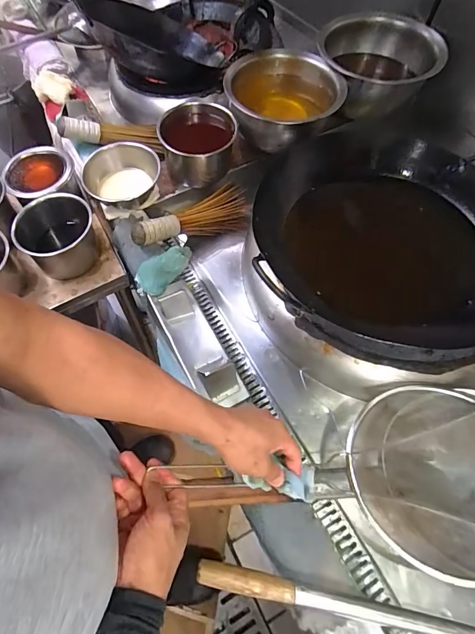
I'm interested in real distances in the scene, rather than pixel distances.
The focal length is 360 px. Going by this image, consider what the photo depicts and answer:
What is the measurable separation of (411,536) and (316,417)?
0.198m

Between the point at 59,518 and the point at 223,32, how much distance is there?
1.366 m

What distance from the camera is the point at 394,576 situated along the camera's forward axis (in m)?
0.597

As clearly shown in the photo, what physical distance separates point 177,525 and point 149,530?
1.54 inches

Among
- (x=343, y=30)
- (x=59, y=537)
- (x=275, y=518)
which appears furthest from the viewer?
(x=343, y=30)

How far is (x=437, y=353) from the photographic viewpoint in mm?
612

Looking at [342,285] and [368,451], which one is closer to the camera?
[368,451]

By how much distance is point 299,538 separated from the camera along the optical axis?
563 mm

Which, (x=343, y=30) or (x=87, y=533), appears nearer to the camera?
(x=87, y=533)

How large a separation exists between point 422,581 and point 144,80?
119.7 cm

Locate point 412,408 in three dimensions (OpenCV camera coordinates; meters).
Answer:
(0.265, 0.133, 0.622)

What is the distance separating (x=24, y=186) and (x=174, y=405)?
63.2cm

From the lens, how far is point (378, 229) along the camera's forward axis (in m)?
0.755

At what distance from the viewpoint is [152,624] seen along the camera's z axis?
1.178 feet

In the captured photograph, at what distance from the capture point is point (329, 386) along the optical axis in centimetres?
71.3

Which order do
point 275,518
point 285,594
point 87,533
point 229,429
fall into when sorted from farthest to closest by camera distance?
point 275,518
point 285,594
point 229,429
point 87,533

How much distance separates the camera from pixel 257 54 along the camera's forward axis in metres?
0.824

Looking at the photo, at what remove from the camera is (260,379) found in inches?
28.18

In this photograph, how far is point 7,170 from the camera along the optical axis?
2.266ft

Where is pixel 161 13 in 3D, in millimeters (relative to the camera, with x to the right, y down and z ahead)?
(-251, -1008, 1043)

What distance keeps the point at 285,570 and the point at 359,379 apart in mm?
298

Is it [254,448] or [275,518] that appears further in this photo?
[275,518]

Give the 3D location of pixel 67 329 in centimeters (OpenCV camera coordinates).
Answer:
(-17.2, 1.0, 34.7)
